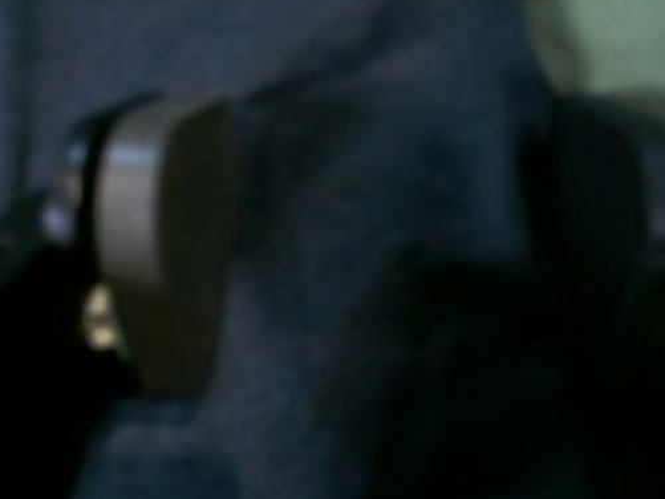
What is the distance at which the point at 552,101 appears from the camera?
0.11 m

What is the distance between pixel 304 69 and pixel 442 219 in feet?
0.11

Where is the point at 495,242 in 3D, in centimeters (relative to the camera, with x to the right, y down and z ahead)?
(2.5, -0.1, 10.8)

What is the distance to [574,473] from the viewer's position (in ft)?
0.35

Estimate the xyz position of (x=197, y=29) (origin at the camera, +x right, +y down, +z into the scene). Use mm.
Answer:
(-23, -38, 123)

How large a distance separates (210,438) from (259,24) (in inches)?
2.62

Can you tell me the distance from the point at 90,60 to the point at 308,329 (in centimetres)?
6.1

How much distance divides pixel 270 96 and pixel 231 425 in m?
0.05

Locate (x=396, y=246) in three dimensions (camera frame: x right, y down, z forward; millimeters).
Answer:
(10, -1, 111)

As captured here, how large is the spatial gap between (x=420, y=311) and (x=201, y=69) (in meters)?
0.05

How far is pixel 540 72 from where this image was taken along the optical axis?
0.363 ft

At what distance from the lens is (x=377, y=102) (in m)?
0.11

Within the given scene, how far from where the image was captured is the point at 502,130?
109 mm

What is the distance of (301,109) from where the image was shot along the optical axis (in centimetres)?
11.6

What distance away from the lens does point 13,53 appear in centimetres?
12.9

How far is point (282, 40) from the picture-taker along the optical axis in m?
0.12

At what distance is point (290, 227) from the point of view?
115 millimetres

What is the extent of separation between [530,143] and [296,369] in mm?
49
